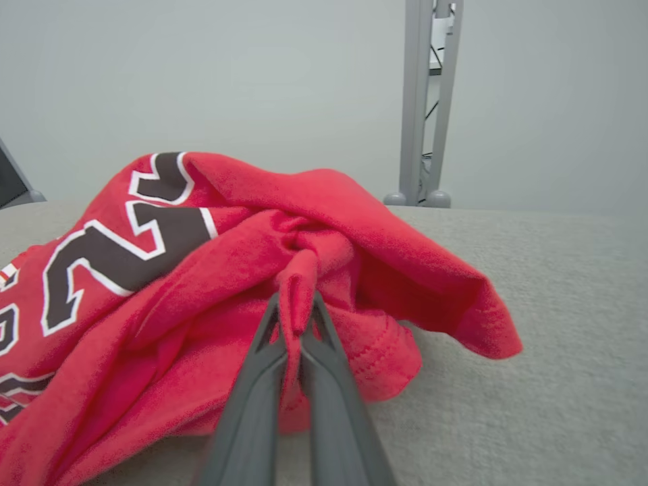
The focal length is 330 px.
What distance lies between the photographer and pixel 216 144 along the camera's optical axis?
0.630m

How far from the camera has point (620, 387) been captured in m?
0.153

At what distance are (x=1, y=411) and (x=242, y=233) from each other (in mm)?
134

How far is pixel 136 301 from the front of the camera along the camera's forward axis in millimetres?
110

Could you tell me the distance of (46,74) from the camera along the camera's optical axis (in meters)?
0.626

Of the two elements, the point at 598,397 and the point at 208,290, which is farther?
the point at 598,397

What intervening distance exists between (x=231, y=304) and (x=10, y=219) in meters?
0.471

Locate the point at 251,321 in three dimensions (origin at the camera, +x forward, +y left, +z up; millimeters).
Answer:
(118, 27, -29)

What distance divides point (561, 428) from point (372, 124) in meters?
0.490

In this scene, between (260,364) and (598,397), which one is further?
(598,397)

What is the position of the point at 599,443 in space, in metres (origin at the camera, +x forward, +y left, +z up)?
(0.133, -0.111, -0.080)

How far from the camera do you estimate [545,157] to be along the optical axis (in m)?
0.522

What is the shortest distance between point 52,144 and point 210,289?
2.906ft

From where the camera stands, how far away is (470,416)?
14.5cm

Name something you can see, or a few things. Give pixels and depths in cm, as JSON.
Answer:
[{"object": "jersey", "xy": [129, 317], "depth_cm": 10.7}]

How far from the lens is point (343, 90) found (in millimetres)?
534

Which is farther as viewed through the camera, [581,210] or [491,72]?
[581,210]

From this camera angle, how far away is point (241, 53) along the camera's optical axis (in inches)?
21.20
